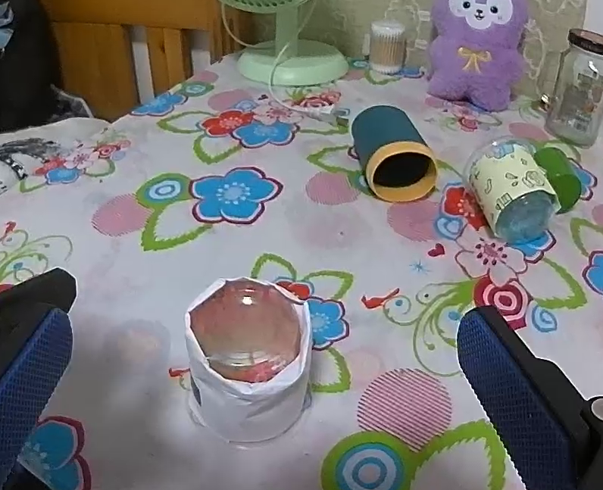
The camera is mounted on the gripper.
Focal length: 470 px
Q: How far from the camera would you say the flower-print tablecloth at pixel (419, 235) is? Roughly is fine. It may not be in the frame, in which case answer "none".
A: roughly 0.40 m
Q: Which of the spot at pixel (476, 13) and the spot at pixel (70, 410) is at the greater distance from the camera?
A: the spot at pixel (476, 13)
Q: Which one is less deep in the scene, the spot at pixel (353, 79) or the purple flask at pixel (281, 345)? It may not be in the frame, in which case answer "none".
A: none
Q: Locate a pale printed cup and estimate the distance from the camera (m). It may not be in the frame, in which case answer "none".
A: (508, 192), 0.36 m
